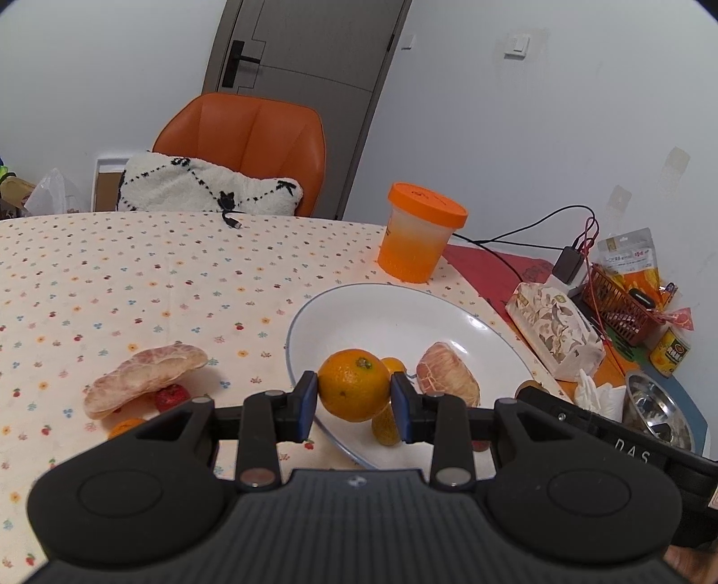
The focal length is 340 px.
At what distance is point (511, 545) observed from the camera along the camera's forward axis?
3.9 centimetres

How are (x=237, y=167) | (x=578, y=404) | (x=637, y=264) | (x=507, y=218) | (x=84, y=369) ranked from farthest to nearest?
1. (x=507, y=218)
2. (x=237, y=167)
3. (x=637, y=264)
4. (x=578, y=404)
5. (x=84, y=369)

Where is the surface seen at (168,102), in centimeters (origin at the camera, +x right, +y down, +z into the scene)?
(-83.8, -88.5, 112.7)

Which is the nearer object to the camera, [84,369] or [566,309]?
[84,369]

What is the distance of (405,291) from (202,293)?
18.7 cm

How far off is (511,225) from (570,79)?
507 mm

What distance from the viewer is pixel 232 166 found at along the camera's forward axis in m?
0.793

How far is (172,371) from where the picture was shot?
17.3 centimetres

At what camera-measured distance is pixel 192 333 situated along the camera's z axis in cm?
23.9

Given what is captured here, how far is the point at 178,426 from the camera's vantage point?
82 millimetres

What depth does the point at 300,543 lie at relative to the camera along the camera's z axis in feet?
0.139

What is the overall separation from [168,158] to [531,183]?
97.6 cm

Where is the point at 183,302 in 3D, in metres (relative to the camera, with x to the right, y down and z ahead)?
(-0.150, 0.002, 0.265)

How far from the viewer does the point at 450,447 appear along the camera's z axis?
7.3cm

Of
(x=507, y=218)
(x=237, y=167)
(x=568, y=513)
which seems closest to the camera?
(x=568, y=513)

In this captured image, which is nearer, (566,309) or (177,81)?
(566,309)

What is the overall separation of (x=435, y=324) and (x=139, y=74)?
158.5 cm

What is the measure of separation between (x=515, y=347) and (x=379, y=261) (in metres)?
0.202

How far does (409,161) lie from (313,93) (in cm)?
59.3

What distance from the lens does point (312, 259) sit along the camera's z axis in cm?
39.2

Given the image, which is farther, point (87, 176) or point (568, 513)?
point (87, 176)

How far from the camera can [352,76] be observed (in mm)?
1391

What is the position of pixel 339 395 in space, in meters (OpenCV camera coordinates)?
(-0.008, 0.043, 0.145)
